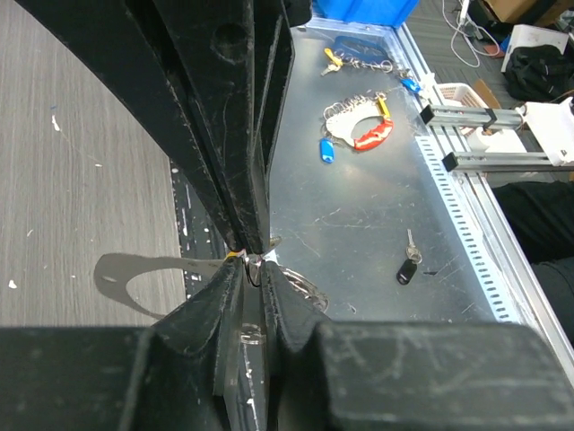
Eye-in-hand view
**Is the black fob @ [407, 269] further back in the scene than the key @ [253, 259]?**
Yes.

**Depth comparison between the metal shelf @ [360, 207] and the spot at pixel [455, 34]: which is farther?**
The spot at pixel [455, 34].

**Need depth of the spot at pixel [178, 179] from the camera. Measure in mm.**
543 mm.

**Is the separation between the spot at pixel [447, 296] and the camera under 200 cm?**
Yes.

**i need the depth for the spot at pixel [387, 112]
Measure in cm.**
75.4 cm.

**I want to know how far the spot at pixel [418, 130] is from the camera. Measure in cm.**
77.4 cm.

